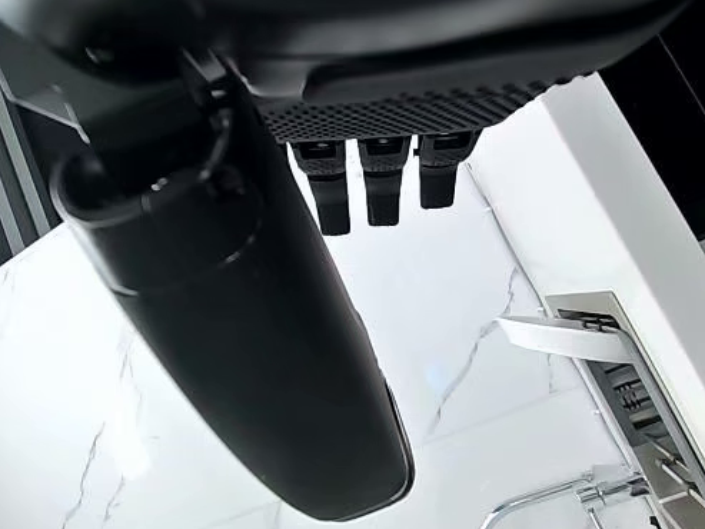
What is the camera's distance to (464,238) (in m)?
0.875

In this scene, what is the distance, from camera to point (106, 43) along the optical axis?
0.051 meters

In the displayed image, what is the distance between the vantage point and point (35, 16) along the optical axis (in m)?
0.046

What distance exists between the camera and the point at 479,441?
83.0 centimetres

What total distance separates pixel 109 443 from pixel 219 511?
32.9cm

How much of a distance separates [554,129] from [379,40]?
1.048ft

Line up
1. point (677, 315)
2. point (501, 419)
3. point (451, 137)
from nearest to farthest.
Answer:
point (451, 137), point (677, 315), point (501, 419)

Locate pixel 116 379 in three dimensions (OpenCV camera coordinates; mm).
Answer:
(-571, 278, 1025)

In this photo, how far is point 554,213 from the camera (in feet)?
1.426

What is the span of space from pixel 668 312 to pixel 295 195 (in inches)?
12.84

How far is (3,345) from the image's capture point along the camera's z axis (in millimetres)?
1133

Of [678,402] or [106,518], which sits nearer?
[678,402]

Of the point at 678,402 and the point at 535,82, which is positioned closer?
the point at 535,82

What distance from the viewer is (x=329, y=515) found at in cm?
9.2

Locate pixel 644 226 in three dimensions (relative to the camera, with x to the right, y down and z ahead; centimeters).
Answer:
(20.2, -2.6, 30.8)

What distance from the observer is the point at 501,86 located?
67mm

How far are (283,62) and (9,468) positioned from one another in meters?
1.488

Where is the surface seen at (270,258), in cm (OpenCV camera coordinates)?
(-1.2, -0.1, 6.2)

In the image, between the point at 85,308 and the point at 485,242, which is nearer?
the point at 485,242

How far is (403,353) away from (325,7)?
87.3 cm

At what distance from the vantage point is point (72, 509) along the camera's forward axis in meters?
1.033

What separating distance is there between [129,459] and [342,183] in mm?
1105

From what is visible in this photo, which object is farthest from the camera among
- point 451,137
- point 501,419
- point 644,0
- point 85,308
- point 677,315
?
point 85,308
